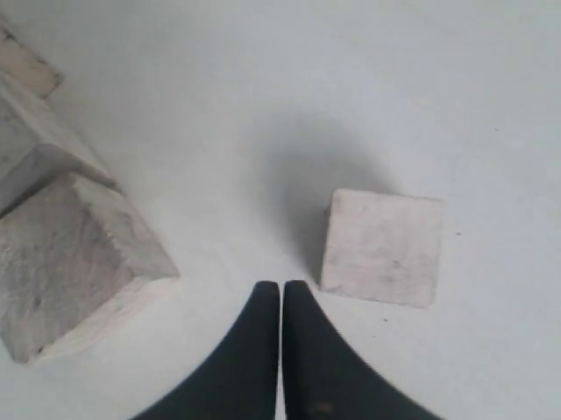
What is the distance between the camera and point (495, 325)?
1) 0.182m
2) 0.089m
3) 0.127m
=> 1) 0.182m
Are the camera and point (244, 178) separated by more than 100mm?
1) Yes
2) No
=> 1) Yes
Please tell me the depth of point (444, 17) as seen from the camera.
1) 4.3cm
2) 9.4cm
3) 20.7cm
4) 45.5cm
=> 3) 20.7cm
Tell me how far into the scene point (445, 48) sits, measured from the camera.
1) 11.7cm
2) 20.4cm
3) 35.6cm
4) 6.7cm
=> 2) 20.4cm
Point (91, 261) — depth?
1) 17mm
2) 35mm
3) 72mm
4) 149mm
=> 4) 149mm
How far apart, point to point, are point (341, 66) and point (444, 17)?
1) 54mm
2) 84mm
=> 1) 54mm
